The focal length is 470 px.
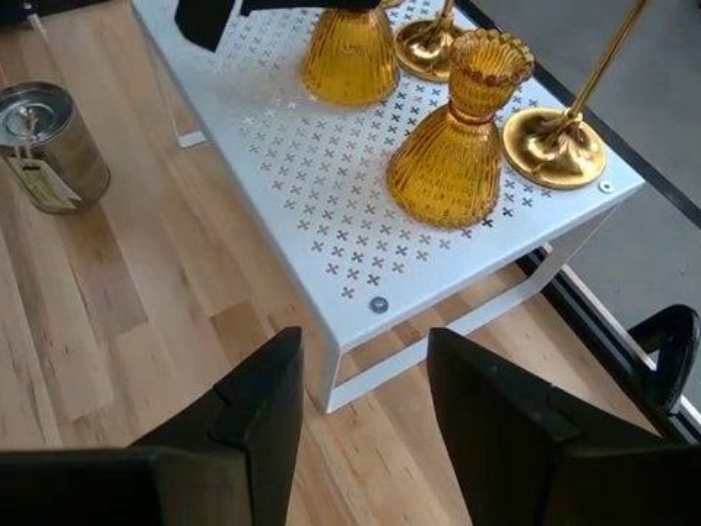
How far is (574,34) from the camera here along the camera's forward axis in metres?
2.071

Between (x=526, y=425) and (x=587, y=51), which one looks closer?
(x=526, y=425)

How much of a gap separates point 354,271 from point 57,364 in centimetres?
26.8

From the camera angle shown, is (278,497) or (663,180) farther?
(663,180)

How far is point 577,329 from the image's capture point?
0.424 meters

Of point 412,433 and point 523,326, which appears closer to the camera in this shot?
point 412,433

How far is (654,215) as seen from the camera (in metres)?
1.595

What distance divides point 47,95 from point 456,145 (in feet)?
1.121

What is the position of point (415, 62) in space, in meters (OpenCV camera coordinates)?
(0.046, -0.143, 0.342)

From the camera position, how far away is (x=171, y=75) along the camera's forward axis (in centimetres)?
32.7

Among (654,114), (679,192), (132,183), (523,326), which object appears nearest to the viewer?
(523,326)

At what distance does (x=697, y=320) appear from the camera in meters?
0.391

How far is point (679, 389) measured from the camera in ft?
1.227

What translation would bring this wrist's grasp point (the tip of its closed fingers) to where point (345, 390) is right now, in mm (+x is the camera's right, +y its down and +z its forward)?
(-10, 82, 268)

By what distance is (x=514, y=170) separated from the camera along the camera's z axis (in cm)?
30.6

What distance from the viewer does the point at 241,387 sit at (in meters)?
0.074

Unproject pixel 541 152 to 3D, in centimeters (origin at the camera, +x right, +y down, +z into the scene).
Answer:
(11.8, -6.8, 30.0)

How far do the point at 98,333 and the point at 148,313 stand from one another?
42 mm

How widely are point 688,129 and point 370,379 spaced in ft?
6.531

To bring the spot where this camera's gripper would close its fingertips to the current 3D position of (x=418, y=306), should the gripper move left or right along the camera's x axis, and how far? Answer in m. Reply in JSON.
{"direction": "right", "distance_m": 0.030}

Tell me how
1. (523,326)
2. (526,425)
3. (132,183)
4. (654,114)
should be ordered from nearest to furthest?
(526,425)
(523,326)
(132,183)
(654,114)

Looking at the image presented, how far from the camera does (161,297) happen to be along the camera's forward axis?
40.3 centimetres

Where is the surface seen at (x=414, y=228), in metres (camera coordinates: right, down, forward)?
(0.036, -0.020, 0.276)

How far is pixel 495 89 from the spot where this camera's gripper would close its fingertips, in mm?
158

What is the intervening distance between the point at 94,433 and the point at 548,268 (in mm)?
388

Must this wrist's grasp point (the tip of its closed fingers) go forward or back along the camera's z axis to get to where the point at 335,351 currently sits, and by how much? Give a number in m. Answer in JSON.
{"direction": "forward", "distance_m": 0.136}

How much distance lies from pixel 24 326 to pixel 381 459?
1.009 ft
